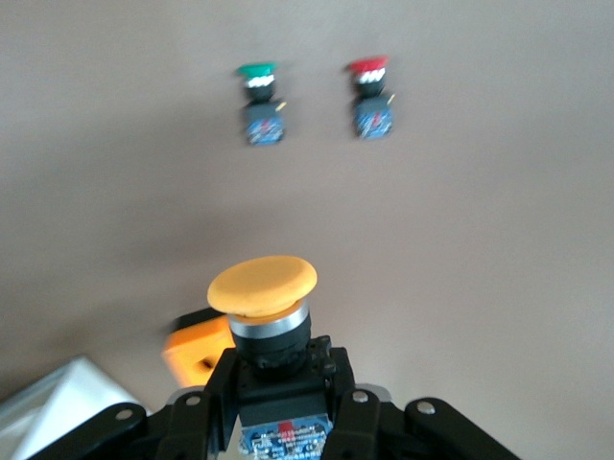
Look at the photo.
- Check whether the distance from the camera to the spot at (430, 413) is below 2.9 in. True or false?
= False
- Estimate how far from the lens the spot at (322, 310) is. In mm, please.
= 519
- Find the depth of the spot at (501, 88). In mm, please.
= 422
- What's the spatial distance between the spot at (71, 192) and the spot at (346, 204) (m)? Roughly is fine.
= 0.31
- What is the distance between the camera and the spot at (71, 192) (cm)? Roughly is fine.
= 41
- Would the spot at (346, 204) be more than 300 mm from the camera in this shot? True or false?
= True
